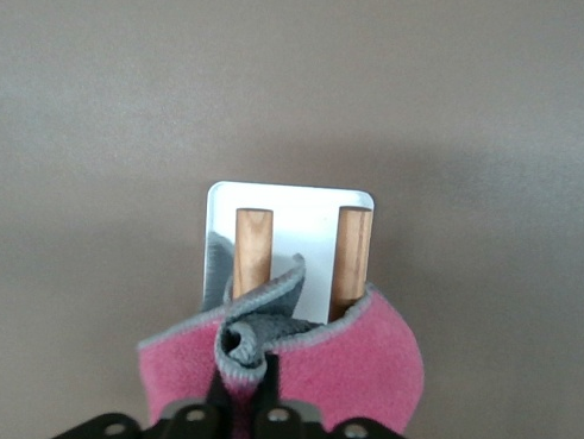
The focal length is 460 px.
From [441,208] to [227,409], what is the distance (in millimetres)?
219

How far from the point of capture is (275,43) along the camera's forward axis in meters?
0.29

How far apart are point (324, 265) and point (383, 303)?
106mm

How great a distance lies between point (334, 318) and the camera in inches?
8.10

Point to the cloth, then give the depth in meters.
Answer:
[345, 363], 0.165 meters

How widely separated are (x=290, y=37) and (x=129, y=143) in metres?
0.12

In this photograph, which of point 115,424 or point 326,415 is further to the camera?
point 326,415

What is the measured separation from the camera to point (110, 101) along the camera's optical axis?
0.942 ft

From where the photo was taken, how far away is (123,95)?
28.7 centimetres

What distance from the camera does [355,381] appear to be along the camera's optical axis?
166mm

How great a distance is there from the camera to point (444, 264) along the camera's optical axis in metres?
0.31

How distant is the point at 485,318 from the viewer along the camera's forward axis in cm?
31.8

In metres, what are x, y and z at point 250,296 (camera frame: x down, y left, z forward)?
(0.028, 0.015, 0.166)

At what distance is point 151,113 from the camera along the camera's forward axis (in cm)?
28.9

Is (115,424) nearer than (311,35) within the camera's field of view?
Yes

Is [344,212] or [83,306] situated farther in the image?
[83,306]

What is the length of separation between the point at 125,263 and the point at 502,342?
26.3 cm

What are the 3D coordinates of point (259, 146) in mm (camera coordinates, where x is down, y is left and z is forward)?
(-46, 21, 295)
